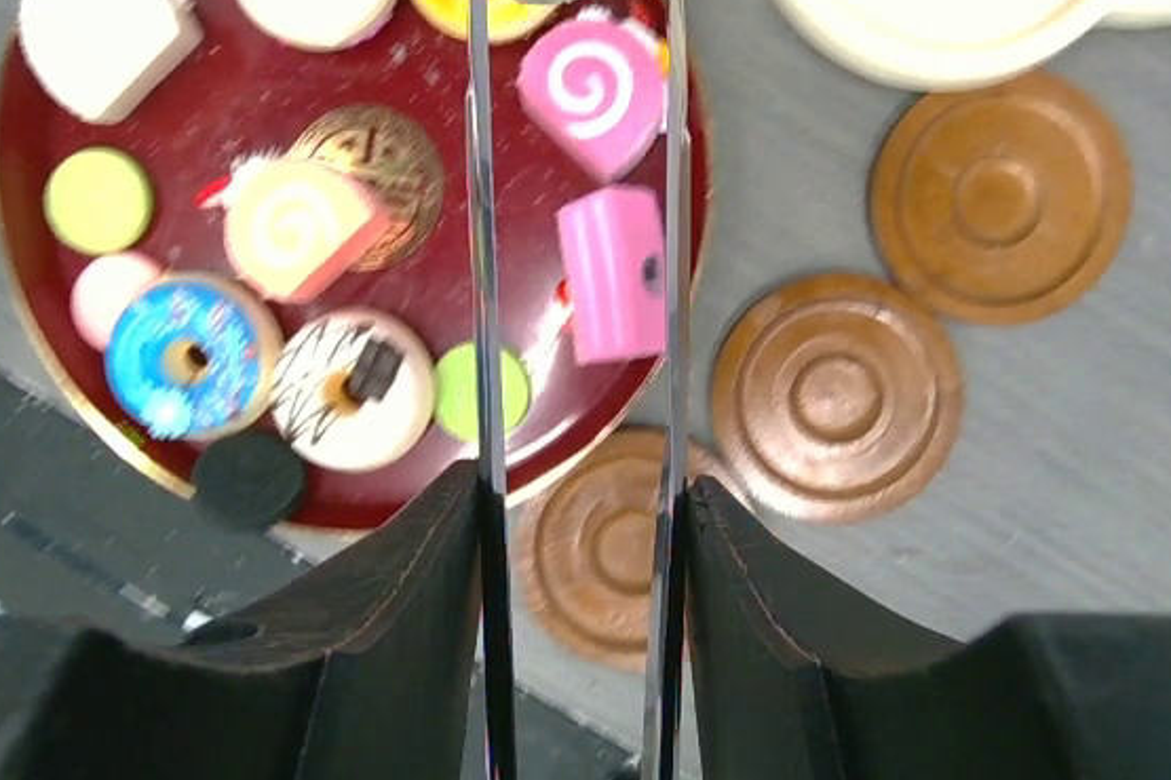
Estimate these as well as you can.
Input: which way would the coaster near (x=1001, y=182) have to go, left or right, to be in the middle of the frame horizontally?
Output: left
Input: From what you can see, is the coaster near (x=1001, y=182) narrow enough to fit between fingers opened to 20 centimeters?
Output: yes
